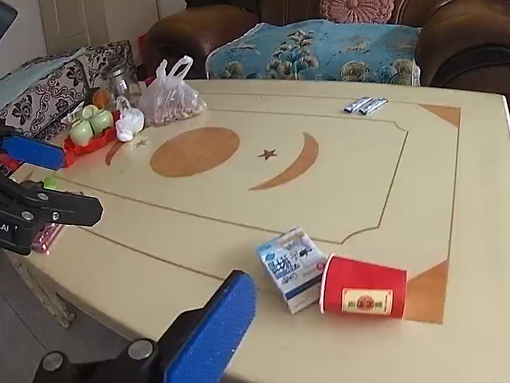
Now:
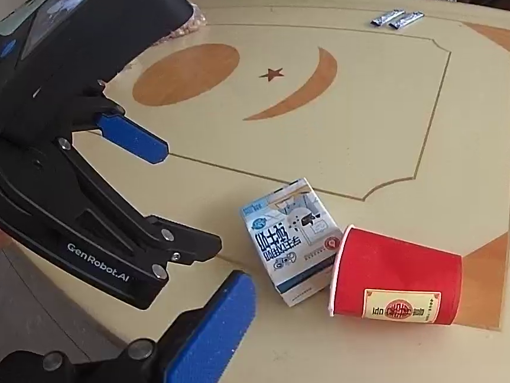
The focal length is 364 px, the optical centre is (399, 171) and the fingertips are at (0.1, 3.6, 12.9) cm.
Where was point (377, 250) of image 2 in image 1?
[351, 268]
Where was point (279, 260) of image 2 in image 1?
[285, 278]
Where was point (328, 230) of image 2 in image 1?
[318, 258]
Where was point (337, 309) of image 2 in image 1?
[325, 304]
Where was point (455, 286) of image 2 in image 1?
[404, 288]
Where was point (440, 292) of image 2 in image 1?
[393, 290]
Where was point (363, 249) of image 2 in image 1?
[341, 267]
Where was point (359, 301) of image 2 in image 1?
[339, 298]
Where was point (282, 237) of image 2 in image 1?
[287, 264]
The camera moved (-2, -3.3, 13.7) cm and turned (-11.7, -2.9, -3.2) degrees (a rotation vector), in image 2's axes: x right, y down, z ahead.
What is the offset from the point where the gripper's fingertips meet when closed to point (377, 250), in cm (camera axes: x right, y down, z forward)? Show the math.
Match in image 1: (351, 268)
Lens distortion: small
Corrected for the turn = (351, 268) rotated by (11.7, 2.9, 3.2) degrees = (368, 189)
Disparity in y = 189 - 250 = -61 px
Pixels from centre = 189 - 171 = 18 px
Depth = (focal length × move down - pixels from centre × move ahead) / disparity = (364 × (-3.3) - 18 × 13.7) / (-61) = (-1201.2 - 246.6) / (-61) = -1447.8 / (-61) = 23.7 cm
Right of the camera = (x - centre x) × depth / focal length = (377 - 399) × 23.7 / 364 = -1.4 cm
Down from the camera = (y - centre y) × depth / focal length = (250 - 171) × 23.7 / 364 = 5.1 cm
From the fingertips = (right, down, depth) - fingertips = (-1.4, 5.1, 23.7) - (0.1, 3.6, 12.9) = (-1.5, 1.5, 10.8) cm
Between the fingers? no
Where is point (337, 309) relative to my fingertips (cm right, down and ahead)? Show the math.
Match in image 1: (325, 304)
Lens distortion: small
Corrected for the turn = (325, 304) rotated by (11.7, 2.9, 3.2) degrees = (342, 220)
Disparity in y = 220 - 309 = -89 px
Pixels from centre = 220 - 171 = 49 px
Depth = (focal length × move down - pixels from centre × move ahead) / disparity = (364 × (-3.3) - 49 × 13.7) / (-89) = (-1201.2 - 671.3) / (-89) = -1872.5 / (-89) = 21.0 cm
Right of the camera ≈ -3.8 cm
Down from the camera ≈ 8.5 cm
From the fingertips = (right, down, depth) - fingertips = (-3.8, 8.5, 21.0) - (0.1, 3.6, 12.9) = (-3.9, 4.9, 8.1) cm
Between the fingers? no
